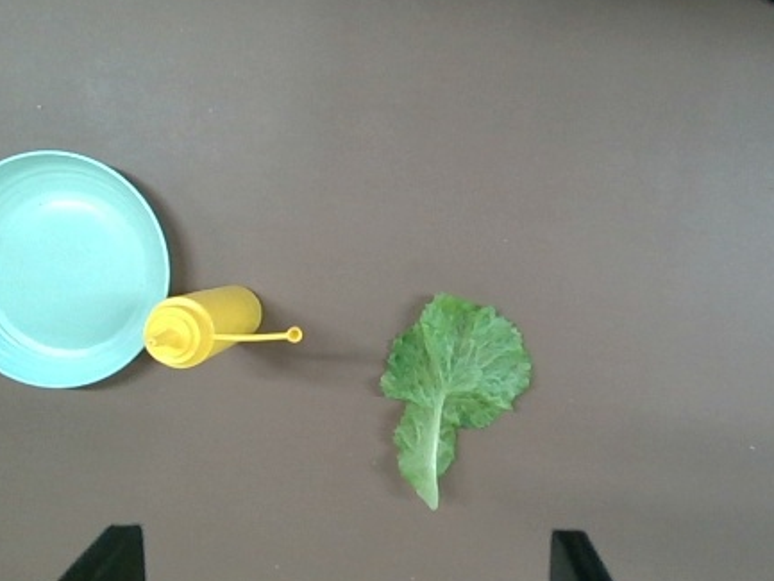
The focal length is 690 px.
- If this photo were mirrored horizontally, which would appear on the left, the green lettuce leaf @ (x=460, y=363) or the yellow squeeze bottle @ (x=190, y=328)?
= the green lettuce leaf
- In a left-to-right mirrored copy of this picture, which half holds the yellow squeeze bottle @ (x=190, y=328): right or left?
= right
